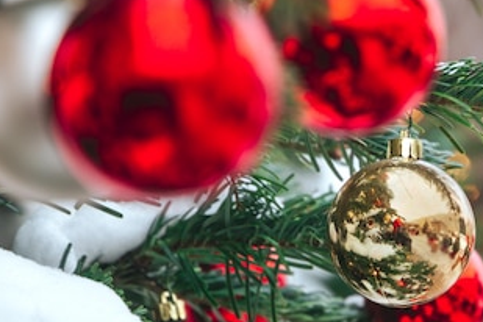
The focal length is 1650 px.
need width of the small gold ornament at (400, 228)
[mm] Around 63 mm, I'd say.
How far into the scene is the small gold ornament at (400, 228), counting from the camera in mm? Somewhere near 721 mm.
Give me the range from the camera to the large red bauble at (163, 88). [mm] I'd say 521 mm.
